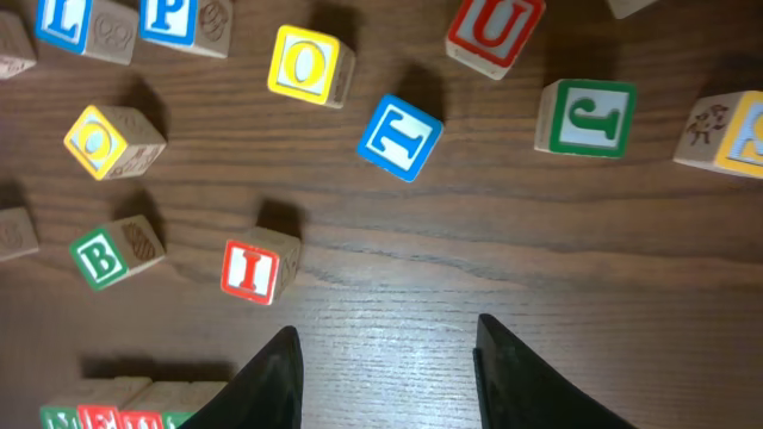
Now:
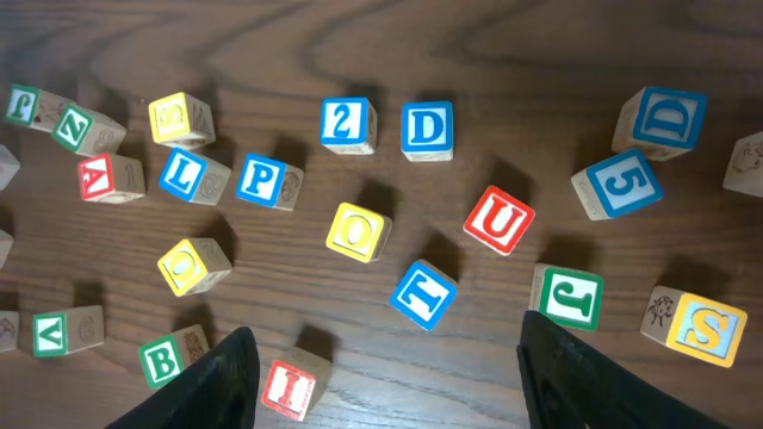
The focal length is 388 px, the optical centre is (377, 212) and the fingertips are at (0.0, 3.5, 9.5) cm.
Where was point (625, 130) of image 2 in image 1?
out of view
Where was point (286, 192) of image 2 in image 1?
[209, 27]
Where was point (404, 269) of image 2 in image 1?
[373, 108]
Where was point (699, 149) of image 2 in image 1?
out of view
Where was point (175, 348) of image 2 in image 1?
[111, 241]
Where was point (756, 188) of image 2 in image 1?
out of view
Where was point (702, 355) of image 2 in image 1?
[758, 171]
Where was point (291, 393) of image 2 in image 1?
[253, 276]
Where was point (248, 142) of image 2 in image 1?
out of view
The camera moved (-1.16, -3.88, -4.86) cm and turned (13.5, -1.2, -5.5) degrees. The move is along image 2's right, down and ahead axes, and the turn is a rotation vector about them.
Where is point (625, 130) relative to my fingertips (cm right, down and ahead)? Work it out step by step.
Match in image 1: out of view, so can't triangulate
Depth by eye: about 21.8 cm
Right of the camera: about 14.1 cm
Down from the camera: about -4.7 cm
From the fingertips = (right, down, depth) - fingertips = (14.1, -4.7, 21.8) - (0.0, 3.5, 9.5) = (14.1, -8.2, 12.3) cm
Would closing now pinch that exact spot? no
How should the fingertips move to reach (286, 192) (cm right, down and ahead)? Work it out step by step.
Match in image 1: (209, 27)
Lens distortion: small
With the camera's turn undone = (209, 27) rotated by (-13.5, 1.2, 5.5) degrees = (244, 117)
Disparity in y = 117 - 192 = -75 px
Pixels from centre = 117 - 212 = -95 px
Depth = (focal length * move down - pixels from centre * move ahead) / disparity = (388 * (-3.88) - (-95) * (-4.86)) / (-75) = (-1505.44 - 461.7) / (-75) = -1967.14 / (-75) = 26.2 cm
Right of the camera = (x - centre x) * depth / focal length = (286 - 377) * 26.2 / 388 = -6.1 cm
Down from the camera = (y - centre y) * depth / focal length = (192 - 212) * 26.2 / 388 = -1.4 cm
From the fingertips = (right, down, depth) - fingertips = (-6.1, -1.4, 26.2) - (0.0, 3.5, 9.5) = (-6.1, -4.9, 16.7) cm
Would closing now pinch that exact spot? no
